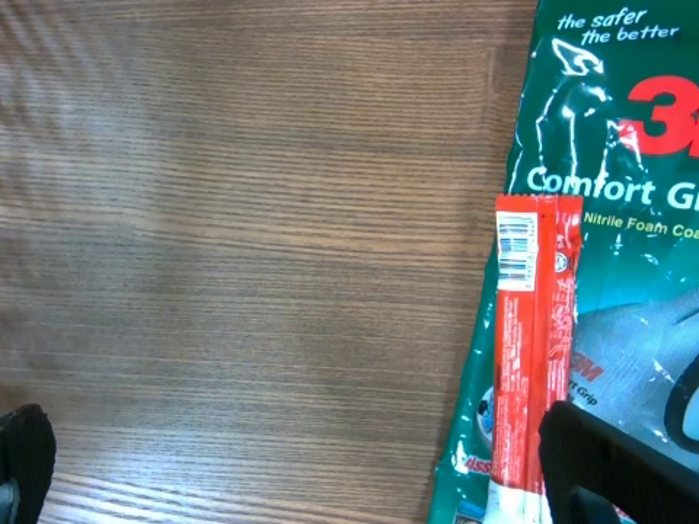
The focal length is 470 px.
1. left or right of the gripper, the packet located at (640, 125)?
right
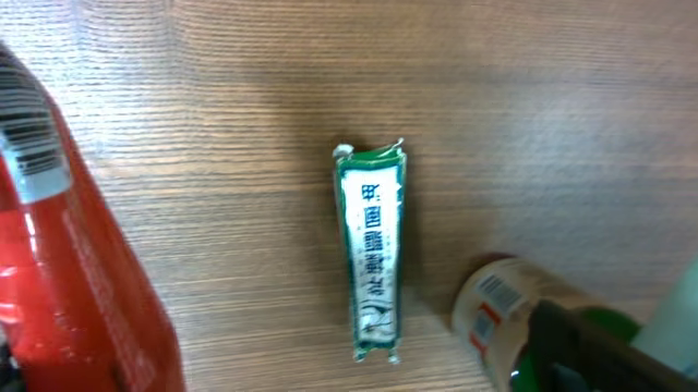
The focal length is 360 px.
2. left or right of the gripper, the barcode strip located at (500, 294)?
right
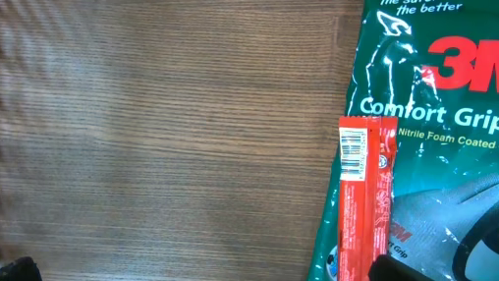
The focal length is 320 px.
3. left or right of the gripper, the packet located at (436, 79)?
right
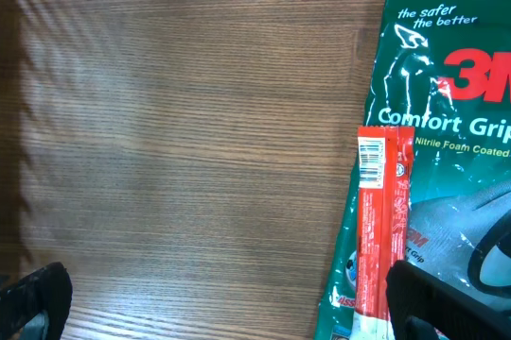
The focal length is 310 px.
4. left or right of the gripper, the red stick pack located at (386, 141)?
right
